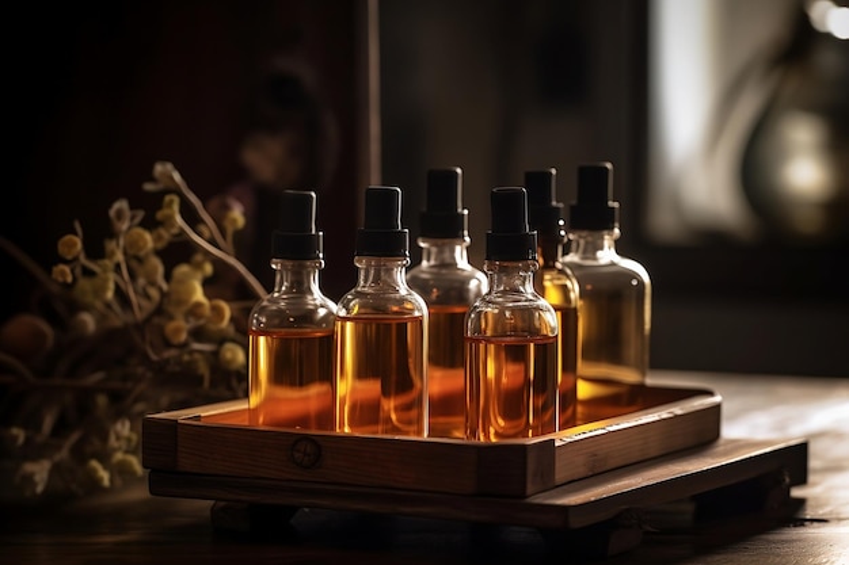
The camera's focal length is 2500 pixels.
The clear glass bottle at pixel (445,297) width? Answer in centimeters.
Something like 3.0 cm.
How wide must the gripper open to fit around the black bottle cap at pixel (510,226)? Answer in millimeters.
It's about 19 mm across.
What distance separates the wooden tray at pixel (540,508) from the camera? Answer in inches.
Roughly 36.6 in.
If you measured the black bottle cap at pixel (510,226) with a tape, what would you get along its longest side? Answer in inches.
About 1.1 in, I think.
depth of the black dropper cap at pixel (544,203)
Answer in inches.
It's about 41.5 in away.
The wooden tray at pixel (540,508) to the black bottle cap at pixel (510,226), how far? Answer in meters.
Estimated: 0.117 m.
